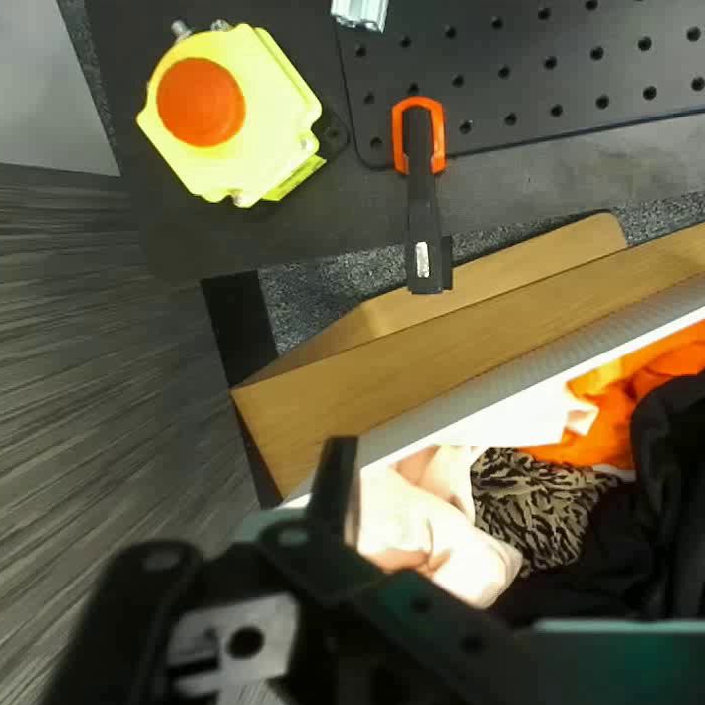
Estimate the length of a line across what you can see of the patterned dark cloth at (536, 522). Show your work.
Real size: about 8.8 cm
Endpoints: (523, 575), (551, 464)
Apparent size = sqrt((551 - 523)^2 + (575 - 464)^2) = 114 px
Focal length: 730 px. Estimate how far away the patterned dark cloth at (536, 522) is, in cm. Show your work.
Distance = focal length * real size / apparent size = 730 * 8.8 / 114 = 56.4 cm
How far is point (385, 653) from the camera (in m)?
0.09
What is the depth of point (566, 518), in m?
0.55
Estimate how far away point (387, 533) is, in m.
0.52
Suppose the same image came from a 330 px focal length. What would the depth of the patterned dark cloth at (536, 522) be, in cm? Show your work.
Distance = focal length * real size / apparent size = 330 * 8.8 / 114 = 25.5 cm
